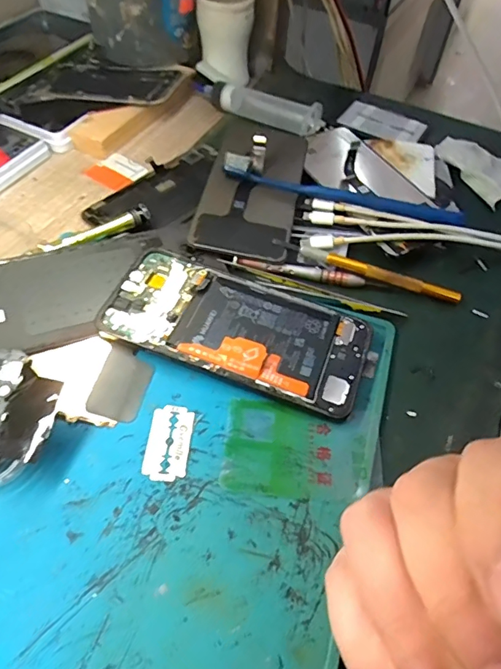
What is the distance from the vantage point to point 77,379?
10.86 inches

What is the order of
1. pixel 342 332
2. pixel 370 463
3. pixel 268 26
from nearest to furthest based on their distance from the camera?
pixel 370 463 < pixel 342 332 < pixel 268 26

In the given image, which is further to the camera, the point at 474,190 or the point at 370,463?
the point at 474,190

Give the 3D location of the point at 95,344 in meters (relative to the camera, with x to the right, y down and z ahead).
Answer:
(-0.093, 0.006, 0.288)

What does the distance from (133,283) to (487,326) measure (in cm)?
24.0

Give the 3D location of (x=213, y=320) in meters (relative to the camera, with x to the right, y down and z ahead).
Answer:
(-0.023, -0.009, 0.296)

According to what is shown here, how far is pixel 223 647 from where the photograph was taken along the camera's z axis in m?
0.209

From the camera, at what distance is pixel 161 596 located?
219 millimetres

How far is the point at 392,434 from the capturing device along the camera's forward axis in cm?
27.3

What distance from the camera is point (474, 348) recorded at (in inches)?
12.10

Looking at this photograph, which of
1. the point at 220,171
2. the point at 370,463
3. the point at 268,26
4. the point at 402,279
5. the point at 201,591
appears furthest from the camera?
the point at 268,26

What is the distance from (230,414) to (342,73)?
41.1 cm

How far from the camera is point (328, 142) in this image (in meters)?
0.419

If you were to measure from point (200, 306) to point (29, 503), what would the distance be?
0.465 feet

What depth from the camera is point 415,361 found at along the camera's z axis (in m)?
0.300

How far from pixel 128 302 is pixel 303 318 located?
0.111 m

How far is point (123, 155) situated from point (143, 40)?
0.147m

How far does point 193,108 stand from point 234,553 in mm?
423

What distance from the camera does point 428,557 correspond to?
12.0 centimetres

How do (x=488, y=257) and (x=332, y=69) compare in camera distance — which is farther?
(x=332, y=69)

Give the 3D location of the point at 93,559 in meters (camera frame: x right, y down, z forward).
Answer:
(-0.074, 0.106, 0.228)

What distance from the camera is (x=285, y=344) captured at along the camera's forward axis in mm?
290

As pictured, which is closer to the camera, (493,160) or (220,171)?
(220,171)
